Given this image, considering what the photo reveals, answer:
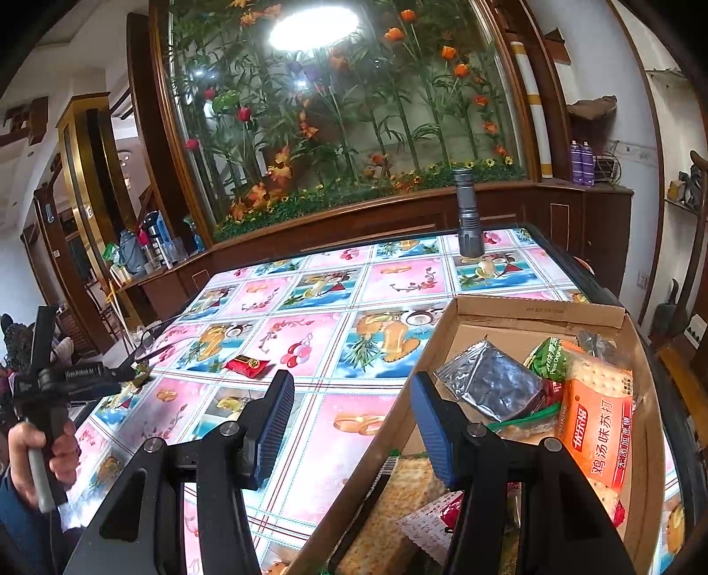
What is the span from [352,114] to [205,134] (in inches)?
31.93

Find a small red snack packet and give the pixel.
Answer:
(248,366)

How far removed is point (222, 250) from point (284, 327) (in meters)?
1.214

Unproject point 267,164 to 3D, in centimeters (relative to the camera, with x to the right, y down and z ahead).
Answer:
(-41.3, -70.8, 119.4)

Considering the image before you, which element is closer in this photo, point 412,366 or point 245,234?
point 412,366

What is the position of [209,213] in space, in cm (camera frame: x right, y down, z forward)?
(-81.5, -53.6, 136.9)

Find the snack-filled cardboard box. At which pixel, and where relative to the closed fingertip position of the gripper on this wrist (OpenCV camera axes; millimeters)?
[538, 308], offset (190, -33, 98)

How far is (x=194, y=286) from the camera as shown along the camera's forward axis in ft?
4.652

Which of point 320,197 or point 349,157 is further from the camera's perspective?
point 320,197

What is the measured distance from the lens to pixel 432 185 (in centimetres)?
113.1

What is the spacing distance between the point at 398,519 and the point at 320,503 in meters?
0.076

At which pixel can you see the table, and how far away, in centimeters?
[310, 319], 38.8 centimeters

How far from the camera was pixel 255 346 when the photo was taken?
36.3 cm

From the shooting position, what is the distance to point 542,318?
228 millimetres

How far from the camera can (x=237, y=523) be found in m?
0.043

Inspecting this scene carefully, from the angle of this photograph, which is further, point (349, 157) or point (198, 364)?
point (349, 157)

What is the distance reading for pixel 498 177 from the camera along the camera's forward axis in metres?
1.041

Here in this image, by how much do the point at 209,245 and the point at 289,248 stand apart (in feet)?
1.695

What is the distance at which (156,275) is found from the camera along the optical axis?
135.9cm

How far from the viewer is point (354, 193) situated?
1.229 m
